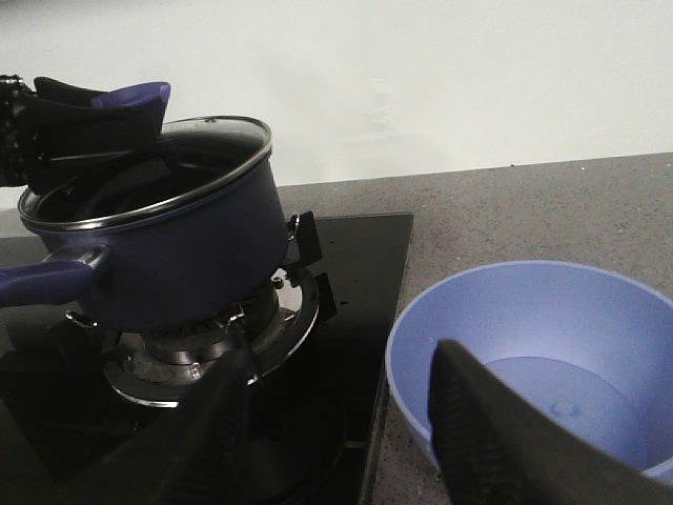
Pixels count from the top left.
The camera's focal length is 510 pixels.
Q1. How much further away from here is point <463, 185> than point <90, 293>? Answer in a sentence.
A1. Along the optical axis, point <463, 185> is offset behind point <90, 293> by 25.1 cm.

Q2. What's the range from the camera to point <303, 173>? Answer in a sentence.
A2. The picture puts point <303, 173> at a depth of 64.4 cm.

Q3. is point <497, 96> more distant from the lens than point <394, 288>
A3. yes

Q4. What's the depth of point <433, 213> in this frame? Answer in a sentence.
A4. In this image, the depth of point <433, 213> is roughly 53.0 cm.

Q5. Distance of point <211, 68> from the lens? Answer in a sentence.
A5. The picture puts point <211, 68> at a depth of 58.9 cm.

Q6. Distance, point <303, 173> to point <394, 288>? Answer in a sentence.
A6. Measured in 3D, the distance from point <303, 173> to point <394, 288> is 26.5 cm.

